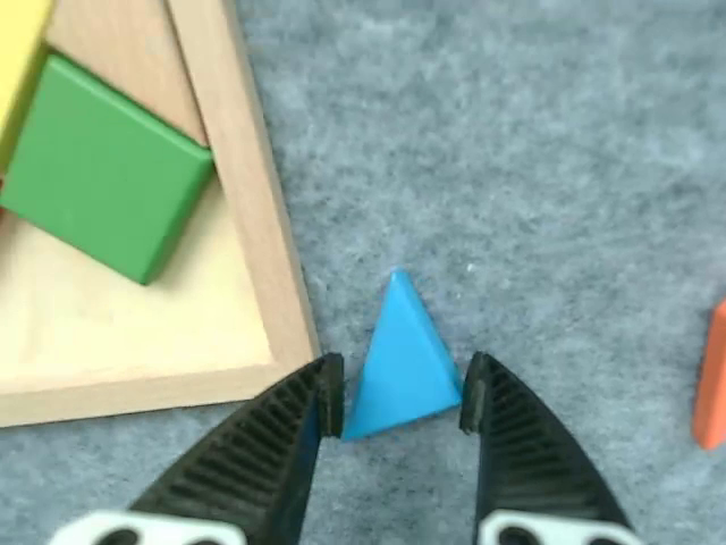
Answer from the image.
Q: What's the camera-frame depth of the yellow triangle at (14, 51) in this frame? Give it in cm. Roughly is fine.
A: 10 centimeters.
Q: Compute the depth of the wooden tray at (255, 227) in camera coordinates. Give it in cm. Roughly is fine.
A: 11 centimeters.
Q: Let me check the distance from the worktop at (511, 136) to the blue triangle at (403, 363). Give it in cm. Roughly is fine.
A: 5 centimeters.
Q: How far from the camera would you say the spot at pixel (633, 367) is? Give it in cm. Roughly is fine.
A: 13 centimeters.
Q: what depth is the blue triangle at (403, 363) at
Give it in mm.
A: 117 millimeters.
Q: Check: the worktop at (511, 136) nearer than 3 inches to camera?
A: No.
